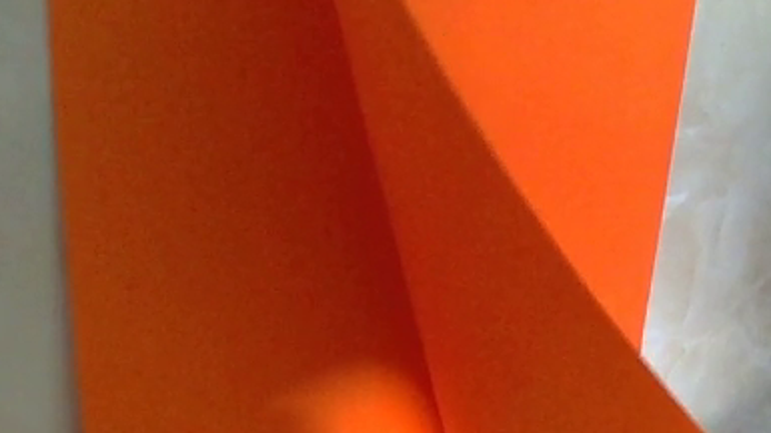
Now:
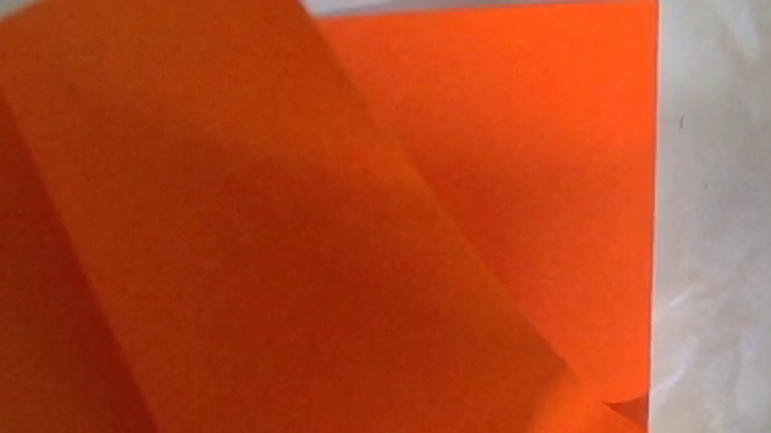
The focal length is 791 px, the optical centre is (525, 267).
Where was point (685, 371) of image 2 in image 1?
[688, 193]
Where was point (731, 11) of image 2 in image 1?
out of view
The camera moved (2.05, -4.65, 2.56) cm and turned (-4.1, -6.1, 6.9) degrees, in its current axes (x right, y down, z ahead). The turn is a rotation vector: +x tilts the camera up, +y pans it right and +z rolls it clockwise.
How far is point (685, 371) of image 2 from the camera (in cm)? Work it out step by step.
Same point in image 1: (688, 193)
Lens distortion: small
Corrected for the turn = (688, 193) rotated by (4.1, 6.1, -6.9) degrees = (766, 108)
Parallax in y = 108 - 371 = -263 px
Pixels from centre = 108 - 267 = -159 px
Depth = (focal length * move down - pixels from centre * move ahead) / parallax = (791 * (-4.65) - (-159) * 2.56) / (-263) = (-3678.15 - (-407.04)) / (-263) = -3271.11 / (-263) = 12.4 cm
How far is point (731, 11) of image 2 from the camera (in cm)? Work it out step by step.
Same point in image 1: out of view, so can't triangulate
Estimated depth: about 11.3 cm
